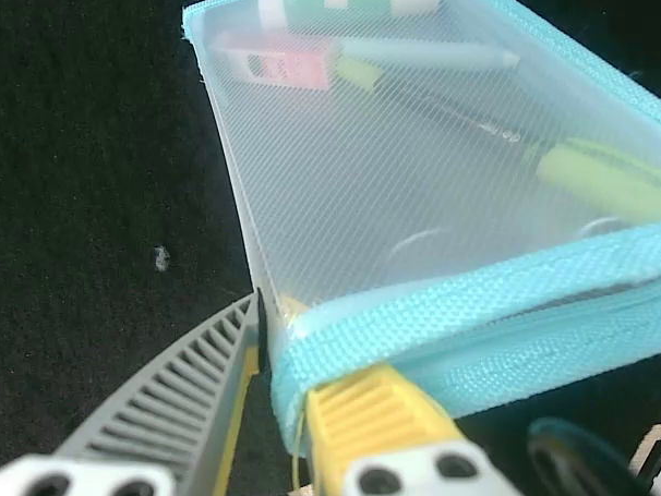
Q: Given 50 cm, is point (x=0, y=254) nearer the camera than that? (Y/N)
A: Y
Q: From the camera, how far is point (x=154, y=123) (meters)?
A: Somewhere near 0.260 m.
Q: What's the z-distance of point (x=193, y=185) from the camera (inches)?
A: 10.4 in, roughly.
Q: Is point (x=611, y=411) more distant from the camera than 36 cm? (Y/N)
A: N
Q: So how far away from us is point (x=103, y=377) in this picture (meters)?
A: About 0.275 m from the camera.
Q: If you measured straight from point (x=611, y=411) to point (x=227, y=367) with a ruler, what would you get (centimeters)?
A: Straight line: 26.0 cm.
